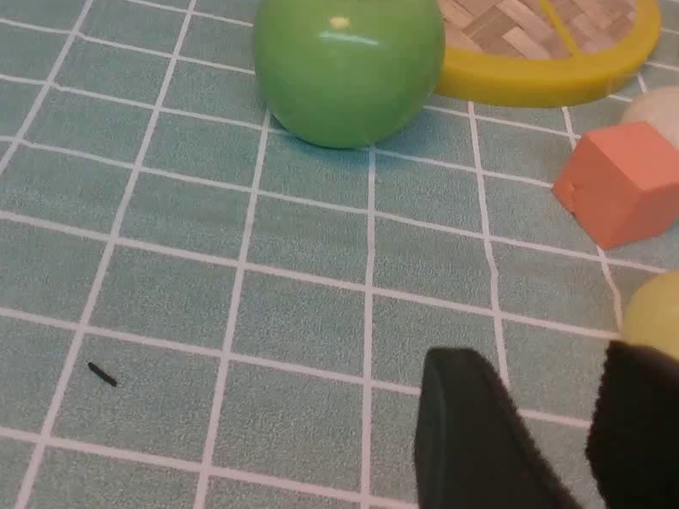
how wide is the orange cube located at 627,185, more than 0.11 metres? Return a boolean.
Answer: False
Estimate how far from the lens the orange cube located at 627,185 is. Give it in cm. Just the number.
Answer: 30
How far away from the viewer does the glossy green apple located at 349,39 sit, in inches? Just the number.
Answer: 11
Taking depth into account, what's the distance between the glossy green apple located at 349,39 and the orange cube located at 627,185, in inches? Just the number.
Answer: 5
